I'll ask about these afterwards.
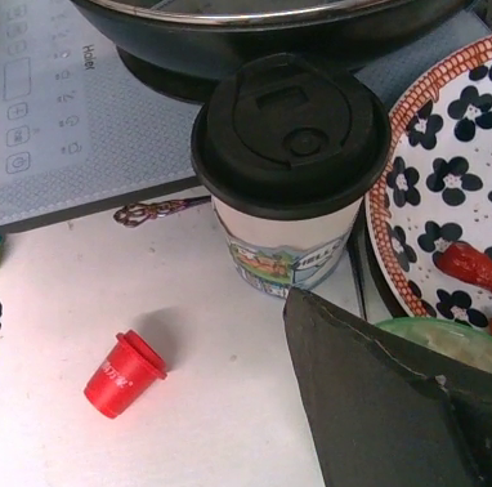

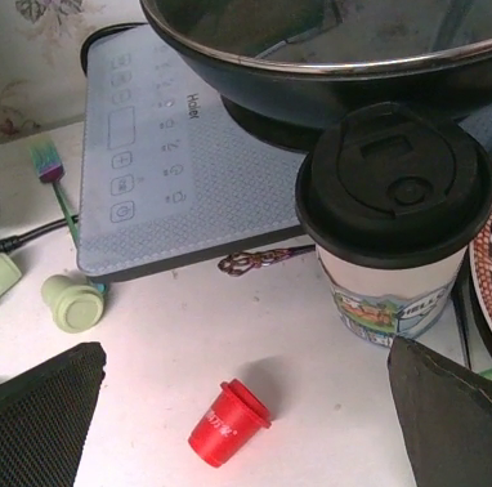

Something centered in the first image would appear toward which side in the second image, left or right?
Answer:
Right.
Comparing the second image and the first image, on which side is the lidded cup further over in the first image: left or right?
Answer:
Left.
